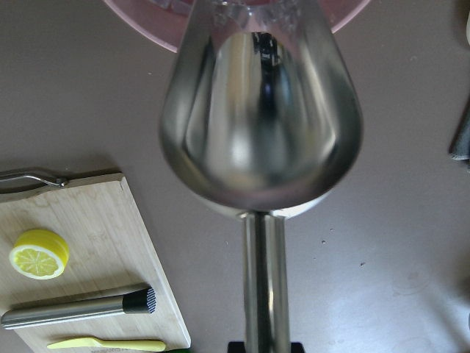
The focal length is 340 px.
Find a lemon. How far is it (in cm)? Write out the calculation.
Location: (40, 253)
Opposite edges: (16, 242), (64, 266)
Apparent span = sqrt((64 - 16)**2 + (266 - 242)**2) = 54 px
Real span ~ 5.7 cm
Distance = focal length * real span / apparent span = 340 * 5.7 / 54 = 35.9 cm
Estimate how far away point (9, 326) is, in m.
0.442
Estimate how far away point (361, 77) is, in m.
0.324
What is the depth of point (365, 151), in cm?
37.1
